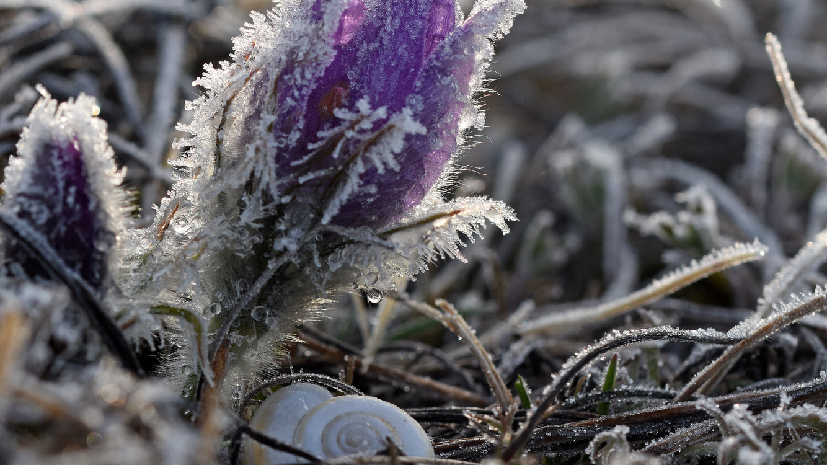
please estimate depth for the dry grass stem at (647,292)
A) 13.0 centimeters
B) 4.2 centimeters
C) 6.2 centimeters
D) 9.0 centimeters
A
please estimate depth for the point at (219,255)
A) 5.2 centimeters
B) 7.6 centimeters
C) 11.1 centimeters
D) 16.2 centimeters
C
please estimate depth for the point at (69,277)
A) 10.1 centimeters
B) 86.9 centimeters
C) 42.4 centimeters
D) 20.7 centimeters
A
please estimate depth for the point at (344,177)
A) 17.0 centimeters
B) 10.5 centimeters
B
please estimate depth for the point at (330,177)
A) 10.6 centimeters
B) 5.6 centimeters
A
How far are the dry grass stem at (647,292) and the point at (219,255) from each other?
A) 8.8 centimeters
B) 16.0 centimeters
C) 4.9 centimeters
C
